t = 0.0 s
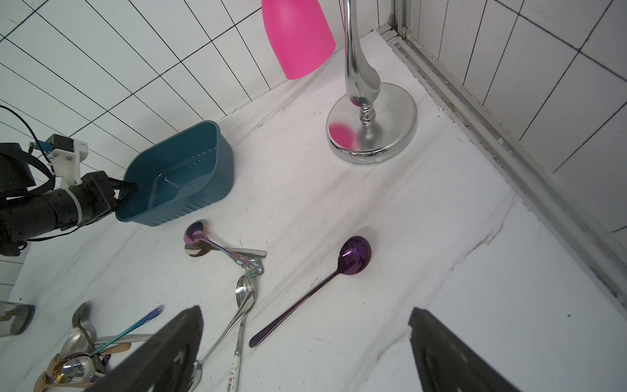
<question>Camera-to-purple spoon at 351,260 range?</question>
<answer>I'd say 10.9 inches.</answer>
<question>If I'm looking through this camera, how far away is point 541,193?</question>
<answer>It's roughly 10.7 inches from the lens.</answer>
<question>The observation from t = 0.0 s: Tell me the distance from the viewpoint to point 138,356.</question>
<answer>I'd estimate 2.6 inches.</answer>
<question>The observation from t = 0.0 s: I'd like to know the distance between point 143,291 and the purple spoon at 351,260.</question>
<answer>About 15.7 inches apart.</answer>
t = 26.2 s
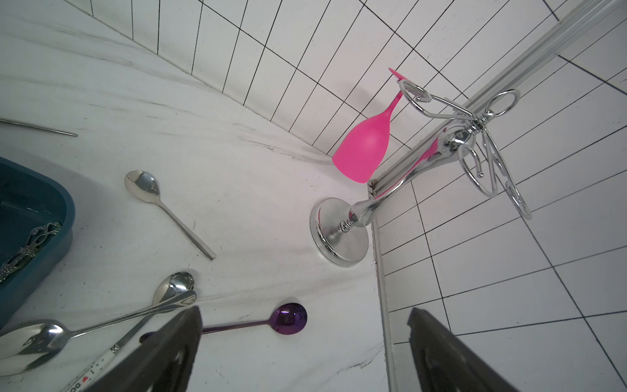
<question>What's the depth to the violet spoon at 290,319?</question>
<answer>The camera is 12.6 inches from the violet spoon at 290,319.</answer>
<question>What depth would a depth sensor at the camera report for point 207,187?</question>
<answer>That's 15.1 inches.</answer>
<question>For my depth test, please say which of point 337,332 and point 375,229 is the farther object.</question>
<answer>Point 375,229 is the farther one.</answer>
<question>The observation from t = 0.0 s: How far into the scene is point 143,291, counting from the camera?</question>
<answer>That's 16.3 inches.</answer>
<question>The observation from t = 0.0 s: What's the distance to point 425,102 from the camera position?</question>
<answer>Its depth is about 14.0 inches.</answer>
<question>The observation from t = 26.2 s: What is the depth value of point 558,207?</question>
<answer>Approximately 12.8 inches.</answer>
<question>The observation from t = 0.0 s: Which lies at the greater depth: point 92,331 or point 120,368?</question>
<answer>Point 92,331 is the more distant one.</answer>
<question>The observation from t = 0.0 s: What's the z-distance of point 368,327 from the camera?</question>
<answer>It's roughly 10.2 inches from the lens.</answer>
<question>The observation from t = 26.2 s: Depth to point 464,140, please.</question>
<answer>Roughly 11.3 inches from the viewpoint.</answer>
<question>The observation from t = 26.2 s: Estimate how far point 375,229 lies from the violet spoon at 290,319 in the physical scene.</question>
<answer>It's about 14.1 inches.</answer>
